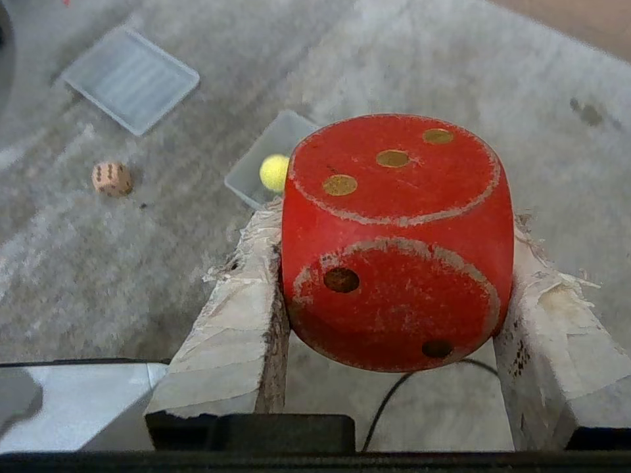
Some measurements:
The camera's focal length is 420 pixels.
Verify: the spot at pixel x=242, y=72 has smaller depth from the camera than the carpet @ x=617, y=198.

no

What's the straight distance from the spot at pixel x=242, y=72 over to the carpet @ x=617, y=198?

about 787 mm

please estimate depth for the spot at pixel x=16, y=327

about 784 mm

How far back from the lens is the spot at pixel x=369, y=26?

about 937 mm

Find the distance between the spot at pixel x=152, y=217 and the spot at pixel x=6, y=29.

about 701 mm

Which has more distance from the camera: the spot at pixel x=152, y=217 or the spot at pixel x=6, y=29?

the spot at pixel x=6, y=29

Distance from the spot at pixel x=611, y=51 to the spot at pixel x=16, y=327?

about 1272 mm

